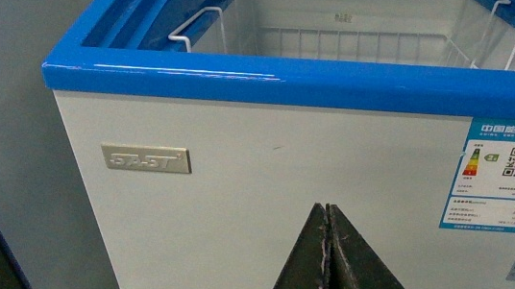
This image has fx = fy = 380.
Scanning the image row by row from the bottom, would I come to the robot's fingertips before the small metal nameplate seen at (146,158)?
Yes.

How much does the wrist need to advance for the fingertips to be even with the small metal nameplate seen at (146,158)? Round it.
17 cm from the fingertips.

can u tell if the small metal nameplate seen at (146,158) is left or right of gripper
I'd say left.

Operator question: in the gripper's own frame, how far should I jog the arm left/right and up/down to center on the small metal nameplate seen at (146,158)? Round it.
The gripper should go 12 cm to the left and 9 cm down.

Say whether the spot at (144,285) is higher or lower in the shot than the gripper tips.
The spot at (144,285) is lower in the shot.

